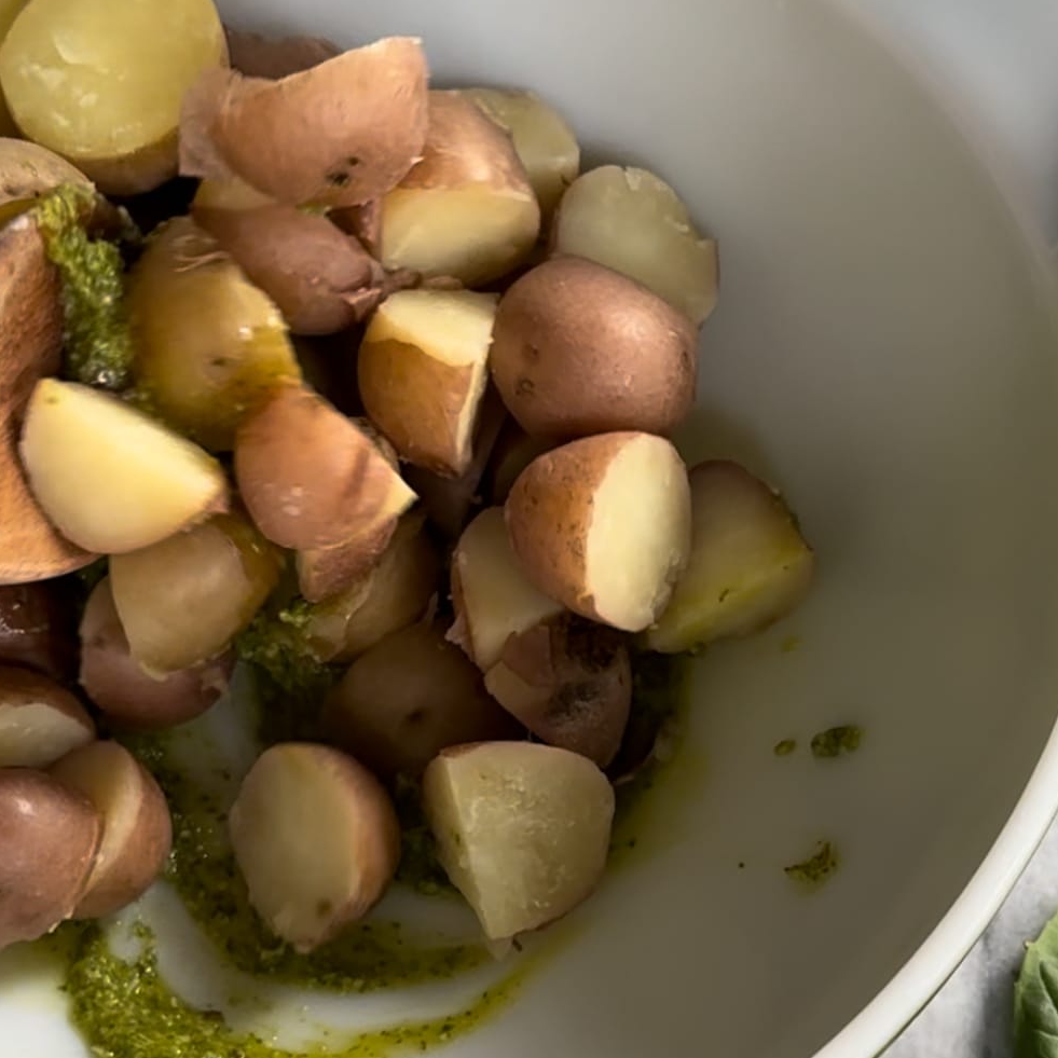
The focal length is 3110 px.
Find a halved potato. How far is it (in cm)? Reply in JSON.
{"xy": [203, 334], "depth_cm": 53.6}
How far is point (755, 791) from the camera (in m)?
0.55
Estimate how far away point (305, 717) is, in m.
0.58
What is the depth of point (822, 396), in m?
0.57
